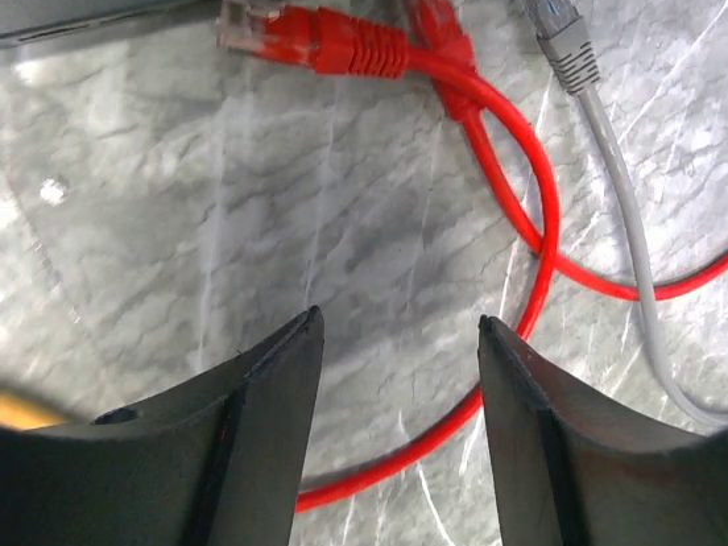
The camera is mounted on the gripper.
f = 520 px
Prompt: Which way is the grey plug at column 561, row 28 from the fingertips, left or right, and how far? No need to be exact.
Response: Roughly 0.05 metres right for the grey plug at column 561, row 28.

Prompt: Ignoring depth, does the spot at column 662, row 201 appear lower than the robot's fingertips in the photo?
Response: No.

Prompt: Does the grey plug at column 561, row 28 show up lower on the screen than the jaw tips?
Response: No.

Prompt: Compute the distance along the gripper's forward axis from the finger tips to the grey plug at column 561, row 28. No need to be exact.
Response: The grey plug at column 561, row 28: 0.08 metres.

